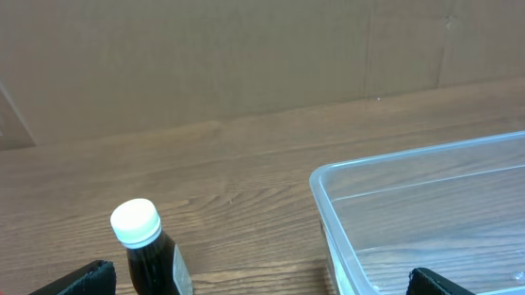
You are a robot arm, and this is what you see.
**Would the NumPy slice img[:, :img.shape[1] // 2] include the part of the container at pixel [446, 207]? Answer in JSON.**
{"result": "no"}

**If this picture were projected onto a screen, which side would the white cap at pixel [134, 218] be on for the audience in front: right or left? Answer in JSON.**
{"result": "left"}

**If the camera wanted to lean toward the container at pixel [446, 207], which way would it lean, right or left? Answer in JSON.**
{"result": "right"}

